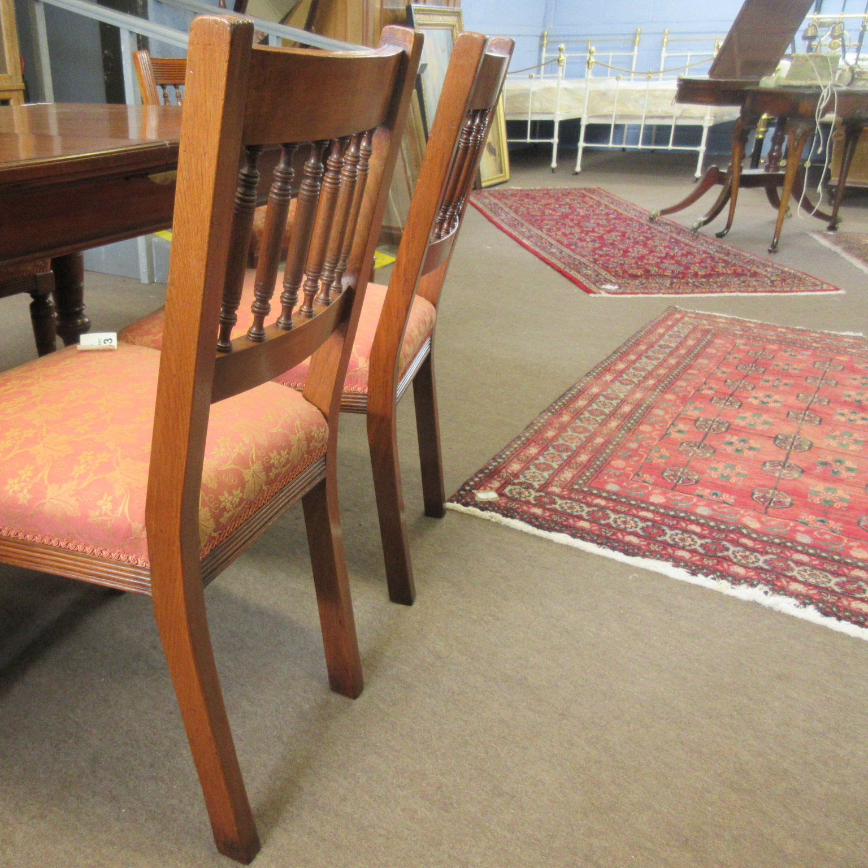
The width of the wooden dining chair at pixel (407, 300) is fifty centimetres.
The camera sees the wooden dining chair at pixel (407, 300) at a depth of one hundred seventy-one centimetres.
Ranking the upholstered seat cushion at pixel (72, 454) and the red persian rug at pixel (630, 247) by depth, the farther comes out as the red persian rug.
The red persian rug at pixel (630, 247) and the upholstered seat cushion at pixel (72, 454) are three hundred thirteen centimetres apart.
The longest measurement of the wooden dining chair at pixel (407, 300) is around ninety-two centimetres.
